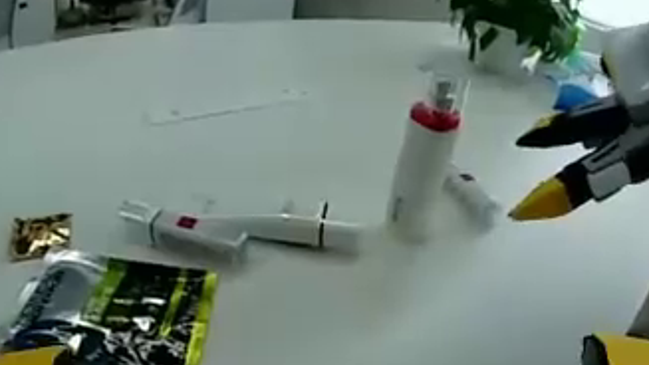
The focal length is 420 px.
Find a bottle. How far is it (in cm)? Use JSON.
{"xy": [433, 123], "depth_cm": 34.5}
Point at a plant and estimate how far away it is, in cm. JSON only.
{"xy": [526, 2], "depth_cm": 92.3}
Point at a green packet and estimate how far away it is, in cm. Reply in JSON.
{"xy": [129, 320], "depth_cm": 26.7}
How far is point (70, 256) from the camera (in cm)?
31.2
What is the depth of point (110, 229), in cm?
35.5
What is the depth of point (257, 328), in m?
0.289
